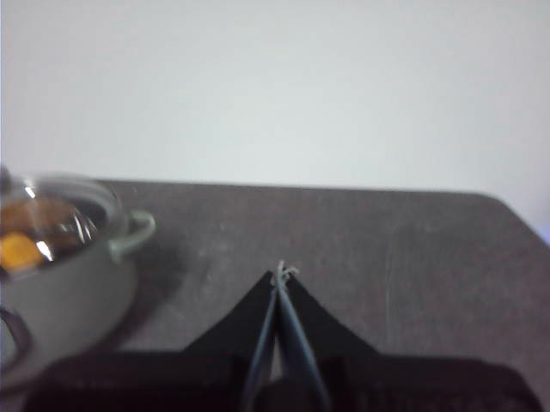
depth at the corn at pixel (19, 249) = 430 mm
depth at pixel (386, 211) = 725 mm
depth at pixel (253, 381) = 84 mm
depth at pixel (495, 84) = 701 mm
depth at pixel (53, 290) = 339 mm
